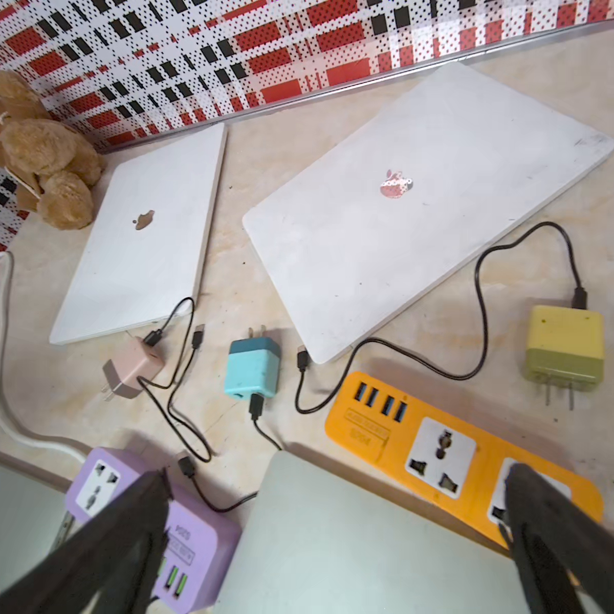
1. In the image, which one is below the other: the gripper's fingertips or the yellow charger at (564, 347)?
The gripper's fingertips appear below the yellow charger at (564, 347) in the image.
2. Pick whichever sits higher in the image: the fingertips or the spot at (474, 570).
The fingertips are higher in the image.
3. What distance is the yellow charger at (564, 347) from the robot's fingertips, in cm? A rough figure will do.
20 cm.
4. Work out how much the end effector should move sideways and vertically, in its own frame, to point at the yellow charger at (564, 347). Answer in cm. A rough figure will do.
To center the yellow charger at (564, 347) on the tool axis, the gripper moves 15 cm to the right and 4 cm down.
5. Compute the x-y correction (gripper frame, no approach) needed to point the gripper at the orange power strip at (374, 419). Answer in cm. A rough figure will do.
Move 3 cm to the right and 9 cm down.
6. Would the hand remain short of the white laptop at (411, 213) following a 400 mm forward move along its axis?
no
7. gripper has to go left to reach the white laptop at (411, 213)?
no
